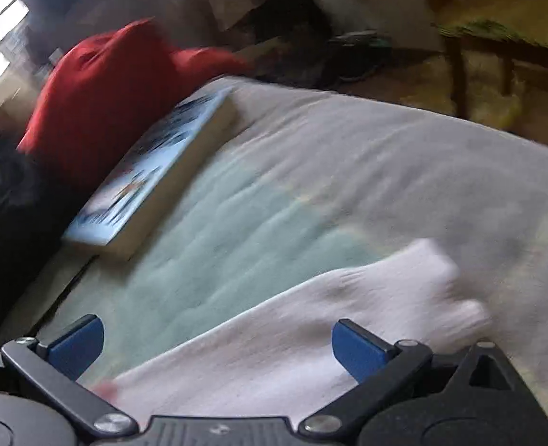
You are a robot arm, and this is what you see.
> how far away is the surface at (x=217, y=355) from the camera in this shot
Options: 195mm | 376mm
195mm
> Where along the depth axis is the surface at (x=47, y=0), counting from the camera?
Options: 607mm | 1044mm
1044mm
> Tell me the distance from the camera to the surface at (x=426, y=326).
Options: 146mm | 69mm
146mm
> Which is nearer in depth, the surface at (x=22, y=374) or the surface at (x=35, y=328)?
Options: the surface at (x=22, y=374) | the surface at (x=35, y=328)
the surface at (x=22, y=374)
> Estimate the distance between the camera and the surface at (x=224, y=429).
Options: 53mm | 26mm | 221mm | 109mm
53mm
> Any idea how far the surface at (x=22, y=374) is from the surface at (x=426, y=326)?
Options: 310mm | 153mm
153mm
